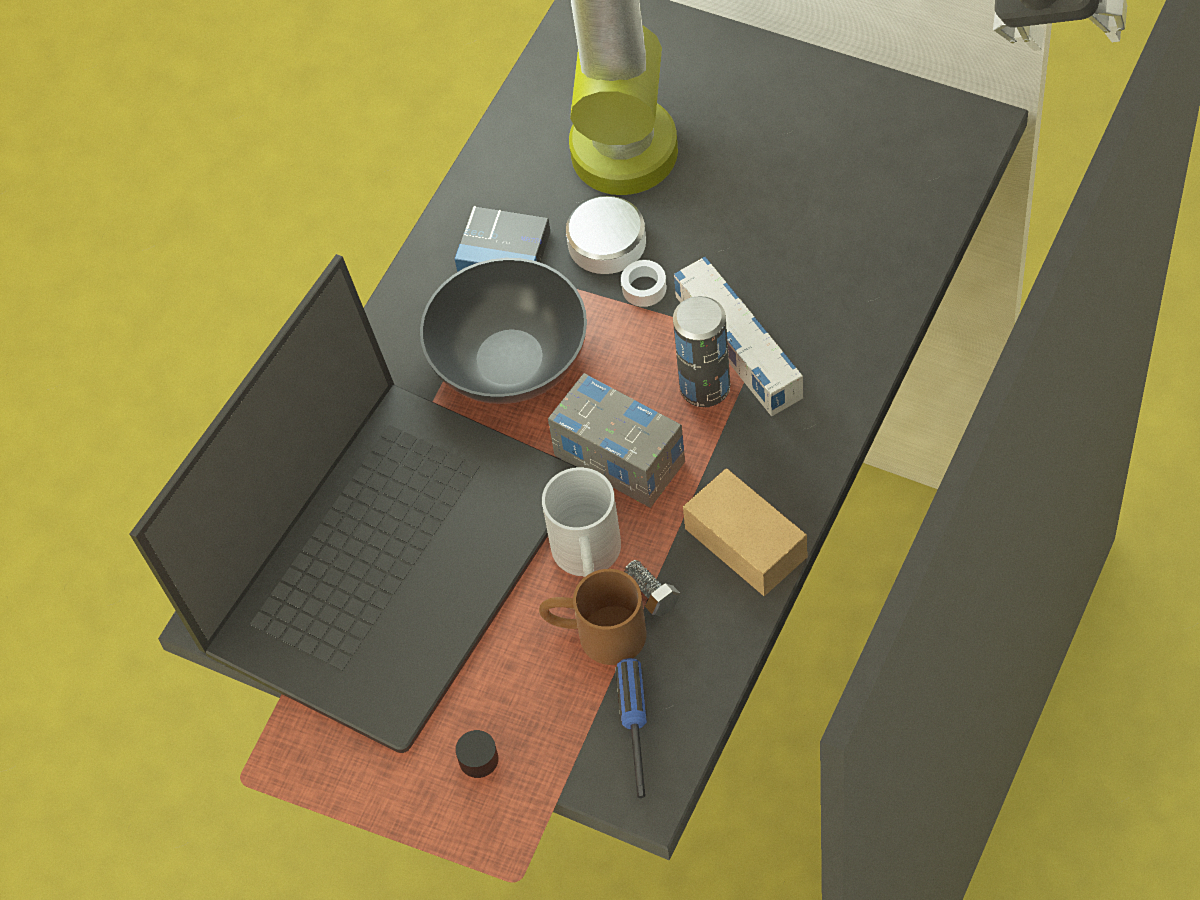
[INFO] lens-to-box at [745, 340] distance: 2.6 meters
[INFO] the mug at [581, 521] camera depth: 2.5 meters
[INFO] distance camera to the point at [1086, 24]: 3.9 meters
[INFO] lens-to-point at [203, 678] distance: 3.5 meters
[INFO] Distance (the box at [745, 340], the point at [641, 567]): 0.3 meters
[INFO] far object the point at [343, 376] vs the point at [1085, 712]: the point at [1085, 712]
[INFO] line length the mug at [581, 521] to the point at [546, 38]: 0.6 meters
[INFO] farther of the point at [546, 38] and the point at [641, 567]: the point at [546, 38]
